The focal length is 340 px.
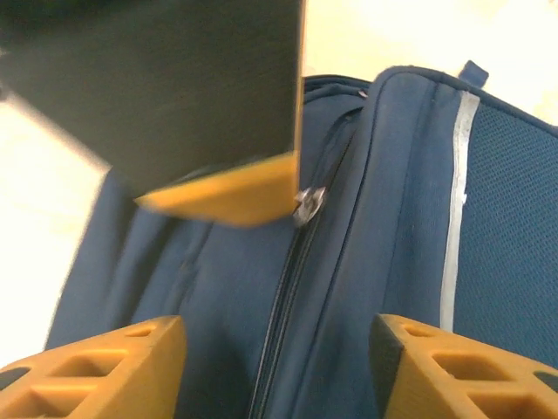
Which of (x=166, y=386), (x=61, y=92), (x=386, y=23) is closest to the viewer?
(x=61, y=92)

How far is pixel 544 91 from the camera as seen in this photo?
35.5 centimetres

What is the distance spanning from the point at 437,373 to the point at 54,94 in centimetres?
8.3

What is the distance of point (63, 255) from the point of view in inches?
7.70

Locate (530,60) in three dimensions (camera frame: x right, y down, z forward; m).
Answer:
(0.279, -0.161, 0.374)

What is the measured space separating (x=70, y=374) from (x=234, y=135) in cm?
5.8

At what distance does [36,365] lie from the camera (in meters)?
0.07

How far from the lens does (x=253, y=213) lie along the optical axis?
3.71 inches

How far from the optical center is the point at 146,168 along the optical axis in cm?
6.9

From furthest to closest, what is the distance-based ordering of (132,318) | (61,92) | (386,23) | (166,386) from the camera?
(386,23), (132,318), (166,386), (61,92)

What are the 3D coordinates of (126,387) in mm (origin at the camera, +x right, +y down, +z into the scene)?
(-27, 32, 62)

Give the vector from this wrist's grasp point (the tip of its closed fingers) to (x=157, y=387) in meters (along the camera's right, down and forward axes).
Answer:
(-0.027, 0.006, -0.018)

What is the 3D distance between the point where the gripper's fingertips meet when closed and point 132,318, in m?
0.08

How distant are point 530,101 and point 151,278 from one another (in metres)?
0.39

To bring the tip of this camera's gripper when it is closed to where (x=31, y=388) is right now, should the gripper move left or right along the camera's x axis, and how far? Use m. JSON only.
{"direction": "left", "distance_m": 0.043}

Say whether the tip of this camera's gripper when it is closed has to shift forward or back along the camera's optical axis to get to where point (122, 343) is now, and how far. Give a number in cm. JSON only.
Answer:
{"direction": "back", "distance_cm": 2.0}

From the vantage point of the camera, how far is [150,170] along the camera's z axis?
0.228 ft

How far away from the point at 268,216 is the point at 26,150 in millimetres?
200

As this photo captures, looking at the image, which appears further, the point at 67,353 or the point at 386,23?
the point at 386,23

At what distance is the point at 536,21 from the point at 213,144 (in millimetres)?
521

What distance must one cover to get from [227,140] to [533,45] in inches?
18.66

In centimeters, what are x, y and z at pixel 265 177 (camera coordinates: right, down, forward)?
(-0.2, -0.6, 7.1)

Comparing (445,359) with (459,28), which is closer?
(445,359)

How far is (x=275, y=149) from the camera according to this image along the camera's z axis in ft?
0.21

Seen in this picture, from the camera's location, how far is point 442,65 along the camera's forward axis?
1.115 feet

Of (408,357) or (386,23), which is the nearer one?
(408,357)

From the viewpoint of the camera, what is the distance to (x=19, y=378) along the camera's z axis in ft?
0.20
